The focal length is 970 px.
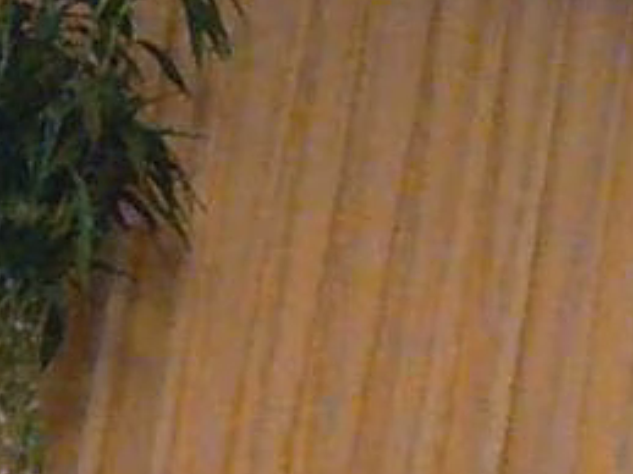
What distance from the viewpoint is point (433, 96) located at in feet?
8.54

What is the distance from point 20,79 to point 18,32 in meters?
0.18

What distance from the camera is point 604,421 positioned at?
2368 millimetres

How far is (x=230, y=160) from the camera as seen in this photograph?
2666 millimetres

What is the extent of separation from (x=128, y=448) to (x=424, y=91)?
123.6 centimetres

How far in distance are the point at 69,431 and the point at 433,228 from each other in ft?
3.67

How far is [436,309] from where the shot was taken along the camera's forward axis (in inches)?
97.89

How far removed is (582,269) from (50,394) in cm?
144.9

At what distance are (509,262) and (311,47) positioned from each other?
0.79 m

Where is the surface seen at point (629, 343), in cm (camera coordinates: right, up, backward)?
(78.5, -26.8, -239.5)

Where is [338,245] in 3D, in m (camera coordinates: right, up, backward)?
(0.058, -0.028, -2.568)

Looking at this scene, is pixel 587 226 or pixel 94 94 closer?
pixel 94 94

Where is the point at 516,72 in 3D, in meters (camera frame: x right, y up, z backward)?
(0.521, 0.422, -2.579)

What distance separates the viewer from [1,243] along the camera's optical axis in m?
1.95

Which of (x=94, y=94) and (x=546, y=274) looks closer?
(x=94, y=94)

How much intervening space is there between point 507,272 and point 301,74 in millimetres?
773

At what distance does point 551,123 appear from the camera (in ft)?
8.32

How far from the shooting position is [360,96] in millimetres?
2639

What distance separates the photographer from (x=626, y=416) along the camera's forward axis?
2.36 metres

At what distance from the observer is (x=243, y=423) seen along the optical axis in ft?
8.29
